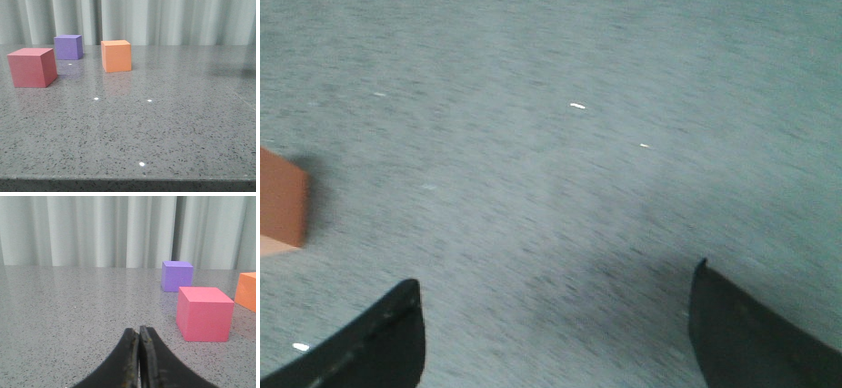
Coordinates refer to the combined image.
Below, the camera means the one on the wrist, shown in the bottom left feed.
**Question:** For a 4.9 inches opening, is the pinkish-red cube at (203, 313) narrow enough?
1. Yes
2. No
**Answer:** 1.

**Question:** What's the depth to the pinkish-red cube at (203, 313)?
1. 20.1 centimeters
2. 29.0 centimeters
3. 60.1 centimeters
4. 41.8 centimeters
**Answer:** 2.

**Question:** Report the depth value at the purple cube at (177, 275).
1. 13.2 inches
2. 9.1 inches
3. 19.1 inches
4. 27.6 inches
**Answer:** 3.

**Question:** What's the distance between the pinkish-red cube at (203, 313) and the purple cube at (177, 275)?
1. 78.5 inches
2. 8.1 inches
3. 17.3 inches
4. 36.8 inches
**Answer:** 2.

